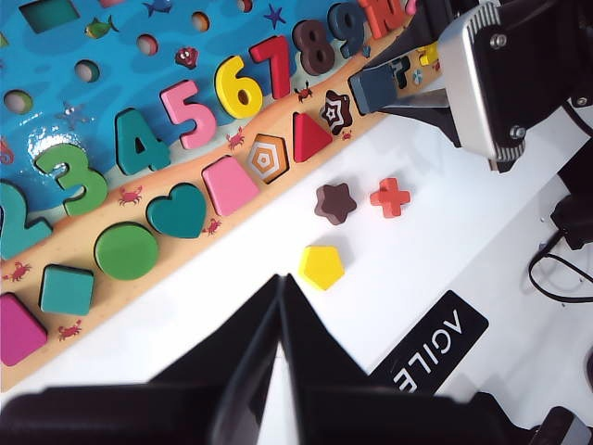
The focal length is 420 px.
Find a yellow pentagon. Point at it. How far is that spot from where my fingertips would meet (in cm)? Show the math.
Where the fingertips would meet: at (286, 287), depth ≈ 13.7 cm
Yellow pentagon: at (320, 268), depth ≈ 31.7 cm
Ahead = object depth − fingertip depth = 31.7 − 13.7 = 18.0 cm
Right of the fingertips ≈ 1.9 cm
Down from the fingertips ≈ 1.3 cm
Straight-line distance = √(ahead² + right² + down²) = √(18.0² + 1.9² + 1.3²) = 18.1 cm
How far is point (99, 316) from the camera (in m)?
0.257
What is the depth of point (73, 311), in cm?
24.2
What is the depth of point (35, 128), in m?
0.225
